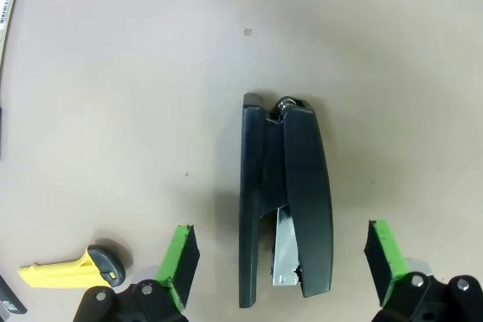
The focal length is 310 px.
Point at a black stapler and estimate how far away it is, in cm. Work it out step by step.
Pixel: (284, 196)
Opposite edges: (240, 200), (331, 200)
Apparent size = 331 - 240 = 91 px
Physical size: about 4.4 cm
Depth = focal length * physical size / apparent size = 310 * 4.4 / 91 = 15.0 cm
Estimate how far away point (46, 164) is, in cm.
17.8
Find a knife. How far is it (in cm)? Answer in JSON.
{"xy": [70, 268], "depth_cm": 19.8}
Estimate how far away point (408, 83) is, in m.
0.154
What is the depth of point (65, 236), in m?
0.199
